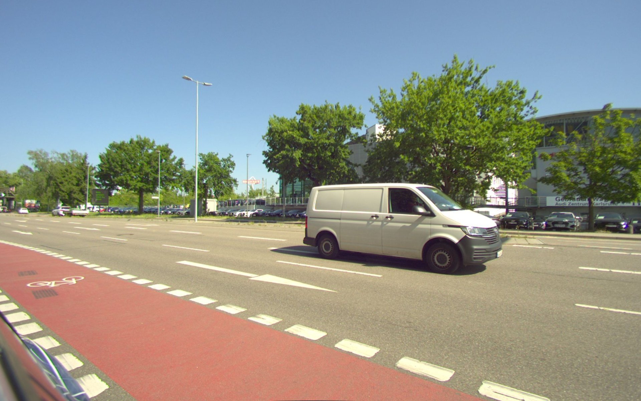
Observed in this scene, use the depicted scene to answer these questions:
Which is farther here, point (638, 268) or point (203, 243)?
point (203, 243)

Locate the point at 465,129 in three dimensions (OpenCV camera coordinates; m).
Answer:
(10.99, -4.97, 24.43)

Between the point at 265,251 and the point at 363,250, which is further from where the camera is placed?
the point at 265,251

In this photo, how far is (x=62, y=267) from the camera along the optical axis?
816 centimetres

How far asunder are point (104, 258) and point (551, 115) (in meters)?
42.3

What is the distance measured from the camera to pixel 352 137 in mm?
31685

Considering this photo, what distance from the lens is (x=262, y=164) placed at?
30.6 m

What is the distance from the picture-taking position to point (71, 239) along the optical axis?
1571 centimetres

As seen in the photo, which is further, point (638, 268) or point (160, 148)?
point (160, 148)

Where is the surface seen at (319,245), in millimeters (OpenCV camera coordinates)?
(104, 1180, 8830)

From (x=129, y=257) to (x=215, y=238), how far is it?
5.25 metres

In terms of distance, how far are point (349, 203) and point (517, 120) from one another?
19.7m

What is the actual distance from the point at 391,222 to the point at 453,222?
129 cm

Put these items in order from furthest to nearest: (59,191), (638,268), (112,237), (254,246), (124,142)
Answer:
(59,191), (124,142), (112,237), (254,246), (638,268)

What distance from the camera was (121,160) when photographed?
5539 centimetres

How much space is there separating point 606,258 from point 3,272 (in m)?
14.8

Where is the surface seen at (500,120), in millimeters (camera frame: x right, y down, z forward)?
(13064, -5402, 23453)

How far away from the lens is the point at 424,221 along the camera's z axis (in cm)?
710

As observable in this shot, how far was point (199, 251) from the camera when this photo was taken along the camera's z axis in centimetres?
1078

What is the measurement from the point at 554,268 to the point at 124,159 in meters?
59.4

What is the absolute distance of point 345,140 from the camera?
31419 millimetres

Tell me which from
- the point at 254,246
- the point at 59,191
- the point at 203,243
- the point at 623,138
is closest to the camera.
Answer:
the point at 254,246

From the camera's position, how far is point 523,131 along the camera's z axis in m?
25.6
